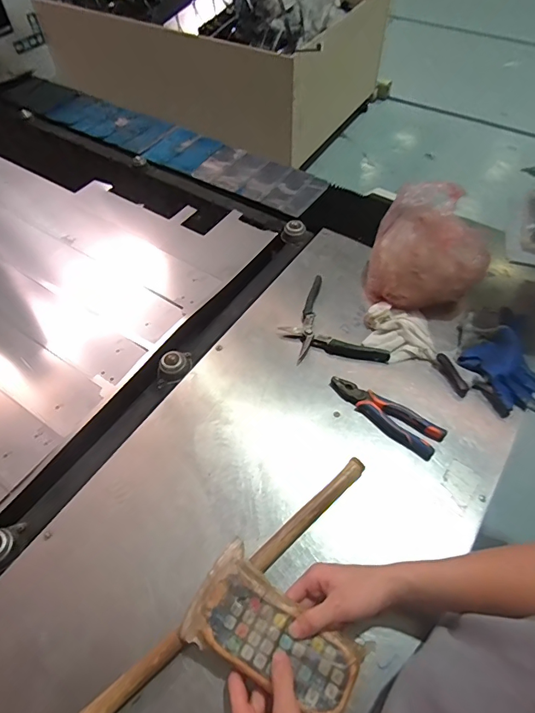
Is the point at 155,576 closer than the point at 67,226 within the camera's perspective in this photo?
Yes

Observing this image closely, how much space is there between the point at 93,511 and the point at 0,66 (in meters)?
1.337

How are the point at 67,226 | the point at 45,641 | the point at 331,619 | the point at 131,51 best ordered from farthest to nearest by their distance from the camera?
the point at 131,51
the point at 67,226
the point at 45,641
the point at 331,619

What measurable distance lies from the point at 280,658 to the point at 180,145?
1.145 metres

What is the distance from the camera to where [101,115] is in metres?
1.224

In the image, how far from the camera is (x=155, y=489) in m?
0.655

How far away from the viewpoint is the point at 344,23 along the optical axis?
1.780 meters

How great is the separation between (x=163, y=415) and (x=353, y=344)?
35.4 centimetres

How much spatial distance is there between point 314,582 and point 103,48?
2.528 meters

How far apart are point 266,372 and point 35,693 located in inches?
20.73

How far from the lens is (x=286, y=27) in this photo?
184.4 centimetres

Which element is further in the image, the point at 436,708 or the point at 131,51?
the point at 131,51

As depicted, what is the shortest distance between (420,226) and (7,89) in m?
1.292

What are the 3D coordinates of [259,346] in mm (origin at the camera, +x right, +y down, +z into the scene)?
(-14, -18, 795)

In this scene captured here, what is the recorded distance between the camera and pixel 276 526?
62.2 cm

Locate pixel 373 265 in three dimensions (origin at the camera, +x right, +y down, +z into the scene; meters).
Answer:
(0.207, -0.177, 0.848)

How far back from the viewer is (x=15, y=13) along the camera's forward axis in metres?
1.236

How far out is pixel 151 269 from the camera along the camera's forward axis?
91.8 cm

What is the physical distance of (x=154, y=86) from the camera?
2210 millimetres

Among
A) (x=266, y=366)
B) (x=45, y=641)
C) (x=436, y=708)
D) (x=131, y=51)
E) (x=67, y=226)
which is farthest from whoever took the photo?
(x=131, y=51)

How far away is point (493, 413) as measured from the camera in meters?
0.702

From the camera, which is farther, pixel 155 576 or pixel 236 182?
pixel 236 182

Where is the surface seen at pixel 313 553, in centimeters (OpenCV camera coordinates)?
(6.4, 27.1, 60.2)
